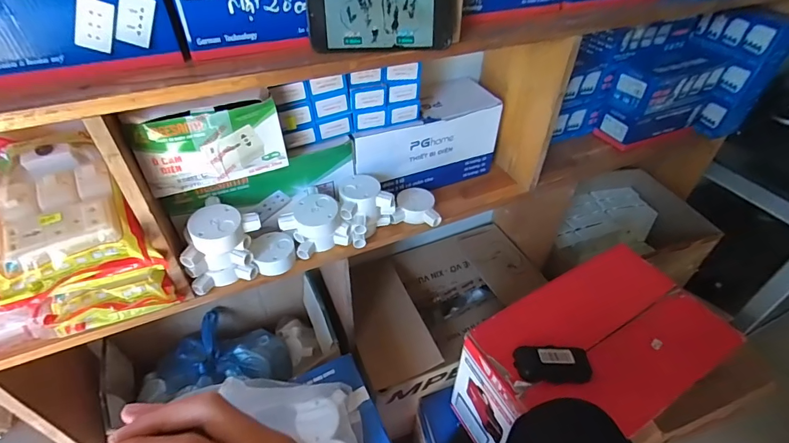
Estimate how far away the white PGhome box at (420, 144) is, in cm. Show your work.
Endpoints: (354, 160), (501, 116)
Real size ≈ 28.2 cm
Size in the image = √((501 - 354)² + (160 - 116)²) = 153 px
Focal length ≈ 400 px
Depth = focal length × real size / size in the image = 400 × 28.2 / 153 = 73.7 cm
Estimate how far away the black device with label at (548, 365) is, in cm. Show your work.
Endpoints: (513, 365), (590, 365)
Real size ≈ 11.3 cm
Size in the image = 590 - 513 = 77 px
Depth = focal length × real size / size in the image = 400 × 11.3 / 77 = 58.7 cm
